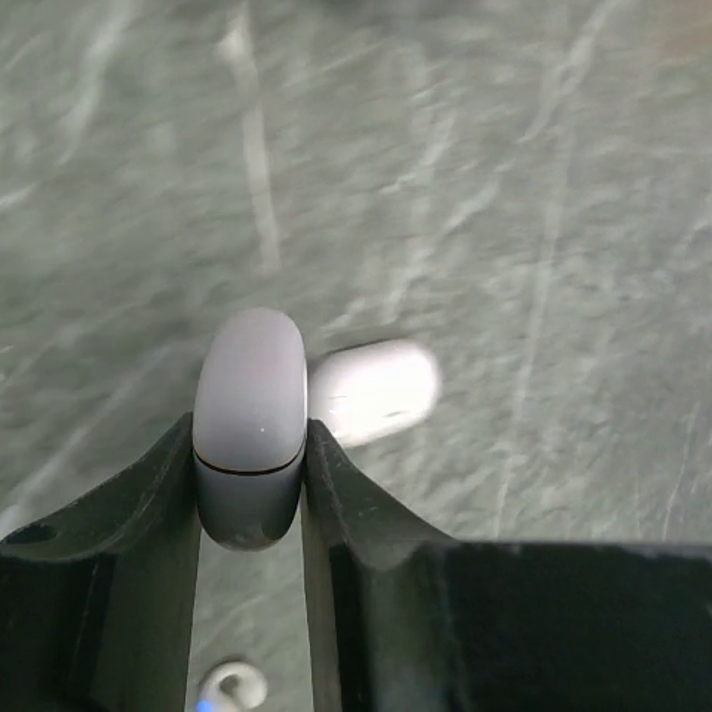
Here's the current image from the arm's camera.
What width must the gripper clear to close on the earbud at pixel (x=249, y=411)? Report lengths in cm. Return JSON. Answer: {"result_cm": 2.3}
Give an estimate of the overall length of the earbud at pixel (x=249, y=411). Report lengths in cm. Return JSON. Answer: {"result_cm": 5.2}
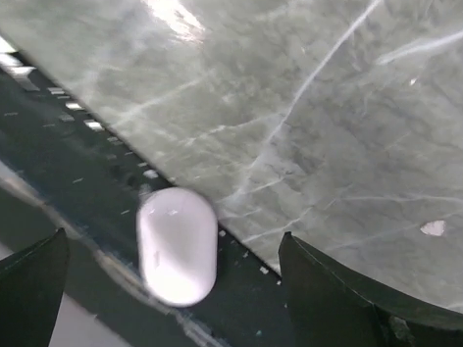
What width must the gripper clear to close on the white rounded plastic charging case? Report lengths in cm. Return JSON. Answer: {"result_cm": 4.0}
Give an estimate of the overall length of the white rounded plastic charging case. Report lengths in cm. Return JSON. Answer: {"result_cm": 6.4}
